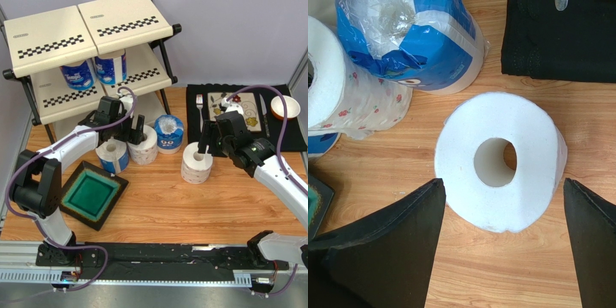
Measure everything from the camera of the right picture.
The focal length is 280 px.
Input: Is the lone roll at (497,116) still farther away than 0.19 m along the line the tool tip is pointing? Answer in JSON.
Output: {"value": false}
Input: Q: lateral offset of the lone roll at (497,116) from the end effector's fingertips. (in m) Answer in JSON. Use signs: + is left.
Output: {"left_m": 0.005}
